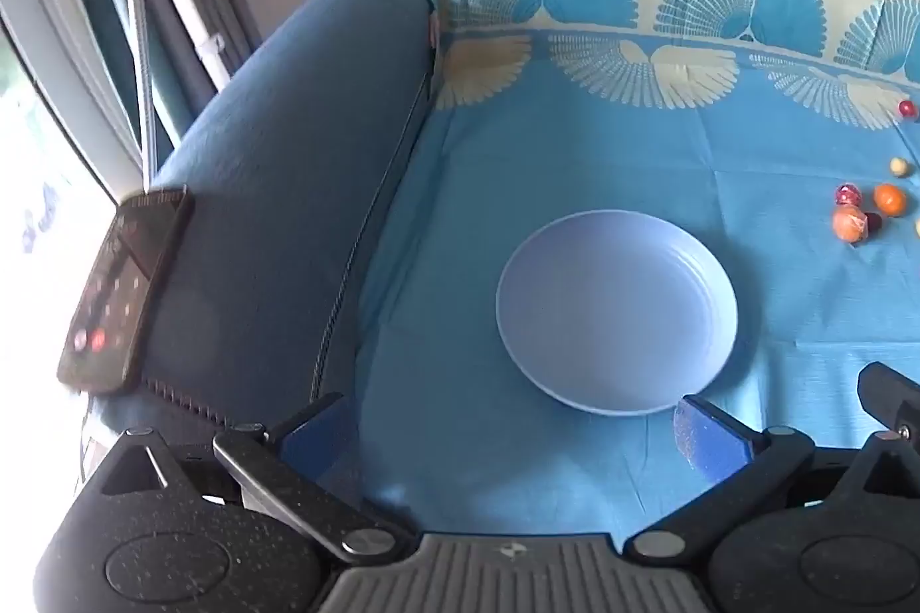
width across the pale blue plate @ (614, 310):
19 centimetres
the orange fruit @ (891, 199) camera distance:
42 centimetres
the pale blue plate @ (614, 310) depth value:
40 centimetres
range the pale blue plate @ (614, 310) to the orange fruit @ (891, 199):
35 centimetres
